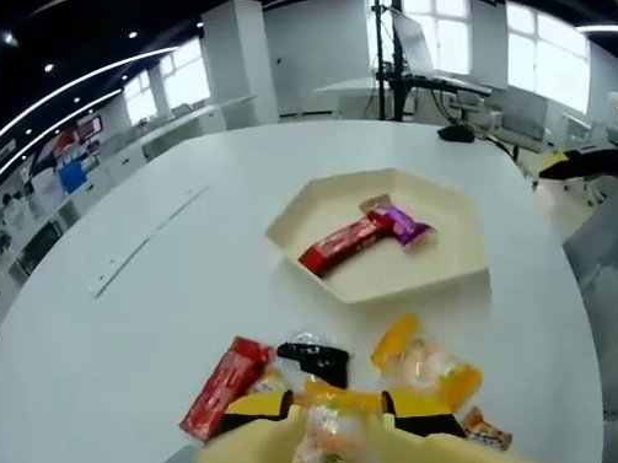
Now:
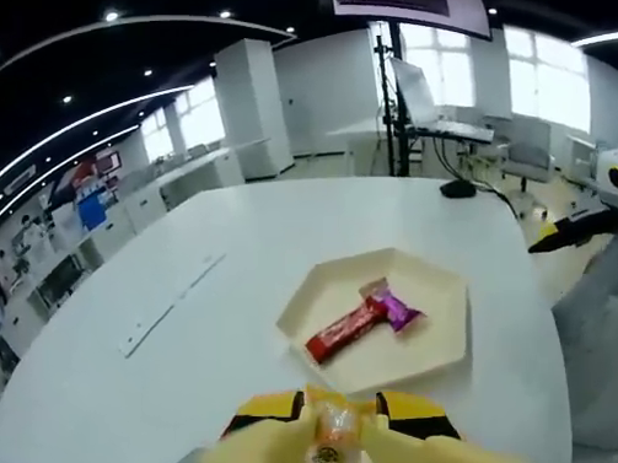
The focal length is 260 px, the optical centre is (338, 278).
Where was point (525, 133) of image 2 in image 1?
[520, 105]
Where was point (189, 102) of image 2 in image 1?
[174, 63]
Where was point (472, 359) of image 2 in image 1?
[489, 278]
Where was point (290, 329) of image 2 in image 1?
[282, 241]
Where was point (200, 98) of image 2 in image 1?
[186, 59]
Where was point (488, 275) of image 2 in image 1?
[494, 205]
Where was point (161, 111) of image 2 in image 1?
[145, 73]
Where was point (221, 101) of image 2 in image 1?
[208, 60]
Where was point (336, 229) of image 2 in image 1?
[328, 158]
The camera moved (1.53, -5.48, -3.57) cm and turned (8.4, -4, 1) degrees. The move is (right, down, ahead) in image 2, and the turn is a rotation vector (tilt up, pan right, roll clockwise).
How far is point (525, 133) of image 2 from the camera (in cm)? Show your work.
Same point in image 1: (520, 105)
Lens distortion: too large to triangulate
Estimated depth ≈ 175.4 cm
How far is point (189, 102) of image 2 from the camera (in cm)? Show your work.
Same point in image 1: (174, 63)
Lens distortion: too large to triangulate
Estimated depth ≈ 372.9 cm
